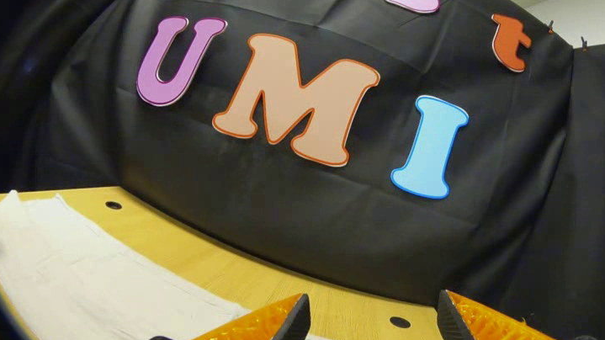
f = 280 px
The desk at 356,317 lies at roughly 496 millimetres from the camera.
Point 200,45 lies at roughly 543 millimetres from the camera.
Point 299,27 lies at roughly 550 millimetres from the camera.
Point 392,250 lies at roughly 602 millimetres from the camera.
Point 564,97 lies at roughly 578 millimetres from the camera.
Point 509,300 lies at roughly 557 millimetres from the camera.
